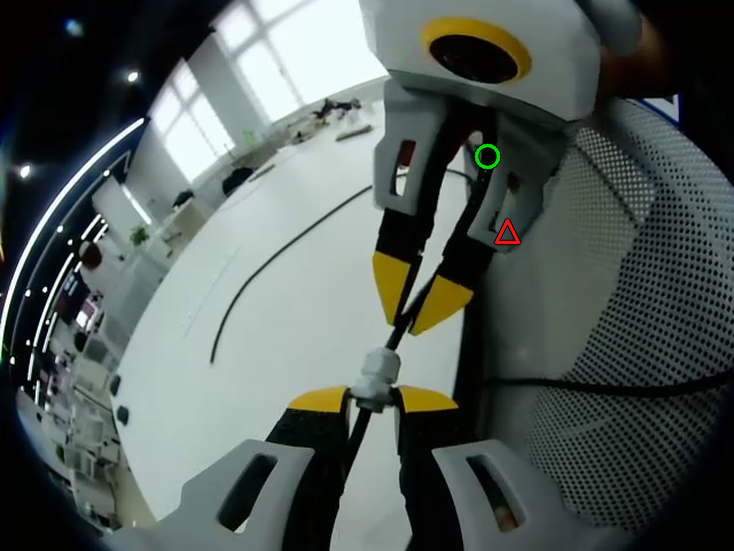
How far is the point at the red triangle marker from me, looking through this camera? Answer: Approx. 91 mm
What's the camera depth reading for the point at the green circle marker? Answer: Approx. 88 mm
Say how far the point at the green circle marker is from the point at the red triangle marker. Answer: Approx. 34 mm
